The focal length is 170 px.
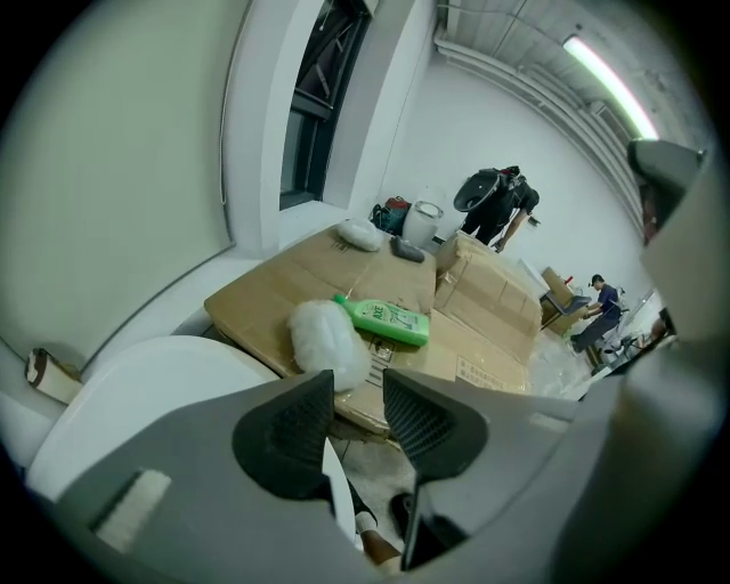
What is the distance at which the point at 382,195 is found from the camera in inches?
87.51

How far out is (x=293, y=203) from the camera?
101.0cm

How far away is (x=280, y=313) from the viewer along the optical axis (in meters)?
0.345

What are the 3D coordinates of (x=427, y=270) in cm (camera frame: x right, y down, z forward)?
(25.3, -7.6, 66.0)

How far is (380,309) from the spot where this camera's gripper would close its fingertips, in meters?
0.286

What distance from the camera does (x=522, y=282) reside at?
2.273 feet

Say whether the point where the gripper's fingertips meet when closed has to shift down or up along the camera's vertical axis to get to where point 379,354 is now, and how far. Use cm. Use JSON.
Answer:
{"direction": "down", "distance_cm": 8.5}

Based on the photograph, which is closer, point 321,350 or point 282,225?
point 321,350

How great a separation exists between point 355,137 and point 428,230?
4.594 ft

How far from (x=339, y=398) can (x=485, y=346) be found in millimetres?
637

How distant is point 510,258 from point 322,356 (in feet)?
10.737

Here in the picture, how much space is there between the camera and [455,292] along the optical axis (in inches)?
25.03

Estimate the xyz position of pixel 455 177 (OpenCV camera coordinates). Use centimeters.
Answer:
(121.7, -148.9, 187.9)

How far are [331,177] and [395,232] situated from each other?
140.4 centimetres

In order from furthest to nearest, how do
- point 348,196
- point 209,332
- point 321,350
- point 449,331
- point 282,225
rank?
point 348,196
point 282,225
point 449,331
point 209,332
point 321,350

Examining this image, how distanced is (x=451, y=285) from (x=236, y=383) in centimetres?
72.2

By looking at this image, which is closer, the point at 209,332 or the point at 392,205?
the point at 209,332

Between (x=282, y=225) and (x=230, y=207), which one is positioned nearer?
(x=230, y=207)

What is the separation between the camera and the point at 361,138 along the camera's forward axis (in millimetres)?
908

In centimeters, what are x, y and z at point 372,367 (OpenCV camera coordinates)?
(1.7, 15.1, 31.5)

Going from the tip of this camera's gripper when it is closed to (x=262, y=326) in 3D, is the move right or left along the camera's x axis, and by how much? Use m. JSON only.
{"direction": "left", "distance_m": 0.207}

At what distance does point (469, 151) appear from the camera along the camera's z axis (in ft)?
5.437

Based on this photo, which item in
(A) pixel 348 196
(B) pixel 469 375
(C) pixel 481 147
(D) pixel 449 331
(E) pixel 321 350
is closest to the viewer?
(E) pixel 321 350

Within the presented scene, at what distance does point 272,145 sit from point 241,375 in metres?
0.582

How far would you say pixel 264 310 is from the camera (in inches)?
13.17

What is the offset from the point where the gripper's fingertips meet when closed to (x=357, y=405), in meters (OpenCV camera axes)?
(-0.018, 0.139, 0.145)

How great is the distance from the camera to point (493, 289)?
634 mm
